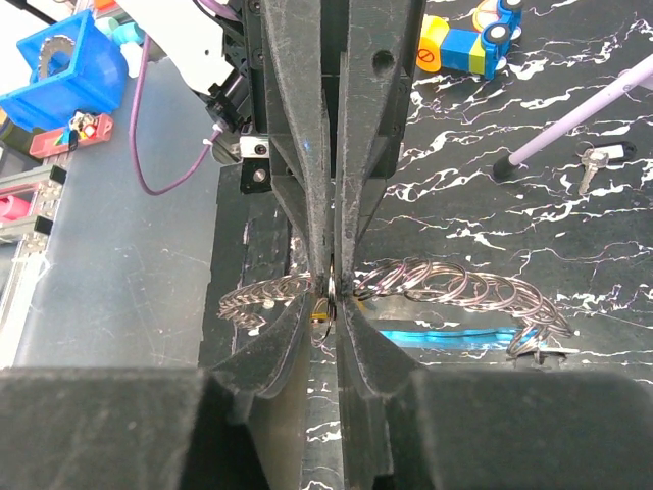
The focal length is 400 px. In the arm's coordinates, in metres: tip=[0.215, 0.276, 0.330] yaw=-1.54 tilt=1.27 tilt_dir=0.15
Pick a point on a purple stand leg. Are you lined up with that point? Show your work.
Purple stand leg: at (634, 77)
Spot straight below the gripper: (429, 374)
Offset right in the picture: about 0.192 m
Offset up in the picture: about 0.202 m
Picture right, in the arm's axes = (cos(yaw), sin(yaw)) = (cos(-1.54), sin(-1.54)) = (0.031, -1.000)
Picture up, in the arm's axes = (-sin(yaw), cos(yaw)) = (1.000, 0.031)
Move = offset right * picture right + offset up * picture up = 0.192 * (0.031, -1.000) + 0.202 * (1.000, 0.031) = (0.208, -0.186) m
Goal = tip + move = (0.215, 0.276) + (0.208, -0.186) = (0.423, 0.090) m
Distance to move = sqrt(0.208^2 + (-0.186)^2) = 0.279 m
Lined up (within 0.02 m)? 0.279 >= 0.02, so no
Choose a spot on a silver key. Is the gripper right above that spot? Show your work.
Silver key: at (595, 160)
Spot straight below the gripper: (429, 374)
Offset right in the picture: about 0.197 m
Offset up in the picture: about 0.214 m
Picture right, in the arm's axes = (cos(yaw), sin(yaw)) = (cos(-1.54), sin(-1.54)) = (0.031, -1.000)
Picture up, in the arm's axes = (-sin(yaw), cos(yaw)) = (1.000, 0.031)
Move = offset right * picture right + offset up * picture up = 0.197 * (0.031, -1.000) + 0.214 * (1.000, 0.031) = (0.220, -0.190) m
Goal = tip + move = (0.215, 0.276) + (0.220, -0.190) = (0.435, 0.086) m
Distance to move = sqrt(0.220^2 + (-0.190)^2) = 0.291 m
Lined up (within 0.02 m)? 0.291 >= 0.02, so no
